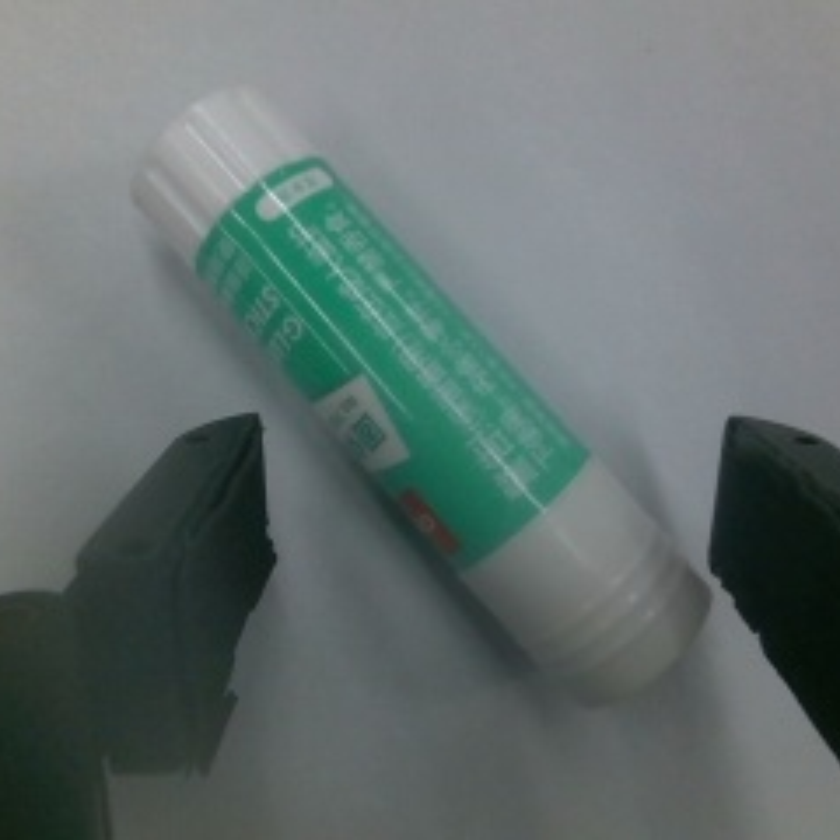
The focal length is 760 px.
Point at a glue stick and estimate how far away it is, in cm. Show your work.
Position in the image: (418, 404)
Edge pixels: (168, 131), (666, 667)
Span in the image = √((666 - 168)² + (667 - 131)²) = 732 px
Actual span ≈ 9.5 cm
Distance = focal length · actual span / span in the image = 760 · 9.5 / 732 = 9.9 cm
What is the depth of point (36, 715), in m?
0.053
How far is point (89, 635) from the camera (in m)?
0.066
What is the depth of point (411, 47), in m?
0.128
